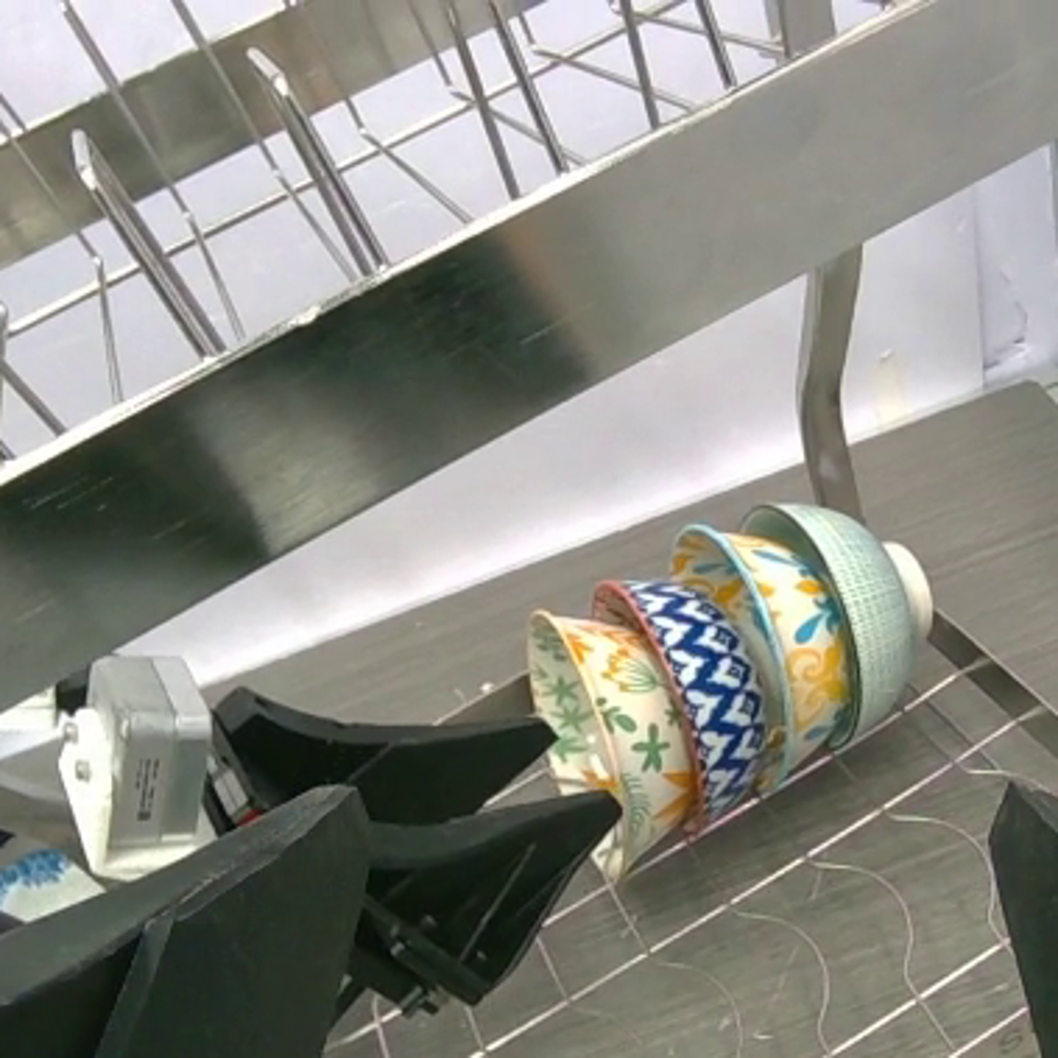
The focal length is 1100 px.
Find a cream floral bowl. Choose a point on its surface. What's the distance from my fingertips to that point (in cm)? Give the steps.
Where the fingertips would meet: pixel (675, 815), depth ≈ 14.9 cm
Cream floral bowl: pixel (604, 699), depth ≈ 41.3 cm
Forward = object depth − fingertip depth = 41.3 − 14.9 = 26.4 cm
Right of the fingertips ≈ -3.1 cm
Down from the fingertips ≈ -1.2 cm
Straight-line distance = √(forward² + right² + down²) = √(26.4² + (-3.1)² + (-1.2)²) = 26.6 cm
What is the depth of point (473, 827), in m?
0.36
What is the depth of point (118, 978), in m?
0.09
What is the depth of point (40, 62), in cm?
53.2
